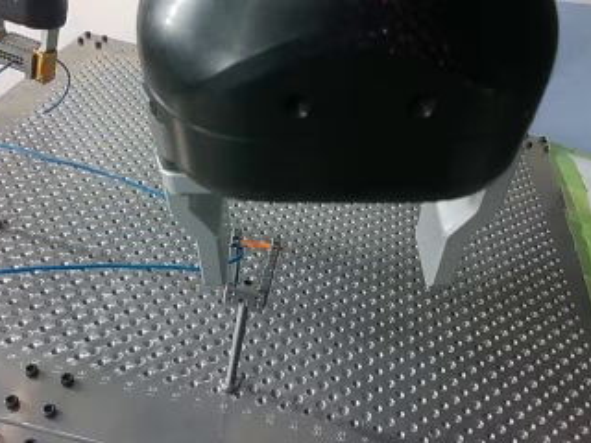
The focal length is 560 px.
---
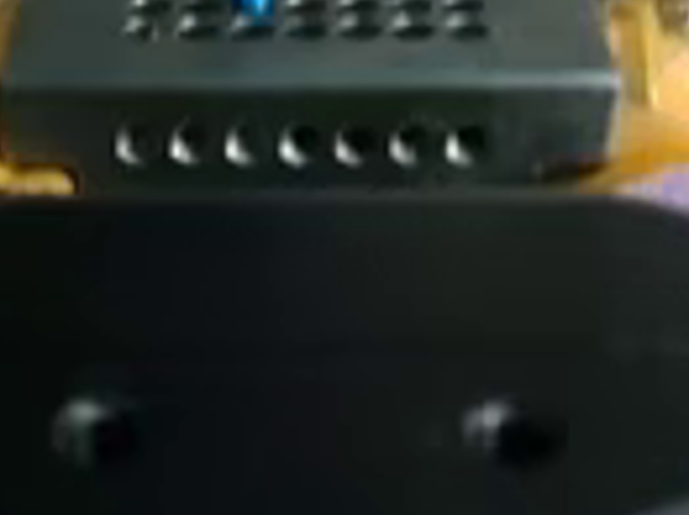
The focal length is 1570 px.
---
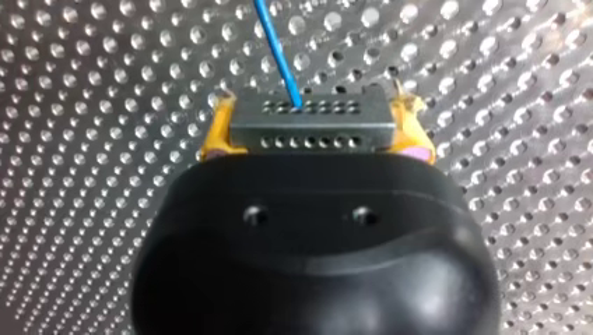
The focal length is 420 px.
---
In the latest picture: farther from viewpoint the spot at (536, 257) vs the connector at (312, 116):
The spot at (536, 257)
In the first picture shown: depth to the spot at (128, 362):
0.478 m
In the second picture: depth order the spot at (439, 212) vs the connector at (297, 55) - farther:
The connector at (297, 55)
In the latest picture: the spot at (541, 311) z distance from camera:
0.311 m
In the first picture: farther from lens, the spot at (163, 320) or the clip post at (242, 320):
The spot at (163, 320)
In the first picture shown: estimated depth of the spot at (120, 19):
1.112 m
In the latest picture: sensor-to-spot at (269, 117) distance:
0.123 m
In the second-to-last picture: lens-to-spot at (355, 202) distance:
0.094 m
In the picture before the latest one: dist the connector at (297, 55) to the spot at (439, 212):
0.036 m
